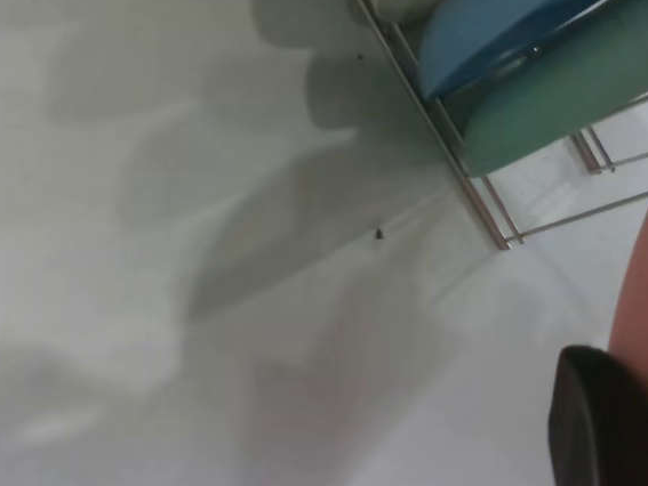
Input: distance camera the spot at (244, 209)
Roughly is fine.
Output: 24cm
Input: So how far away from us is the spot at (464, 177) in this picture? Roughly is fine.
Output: 30cm
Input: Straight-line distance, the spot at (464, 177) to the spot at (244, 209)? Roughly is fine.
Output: 10cm
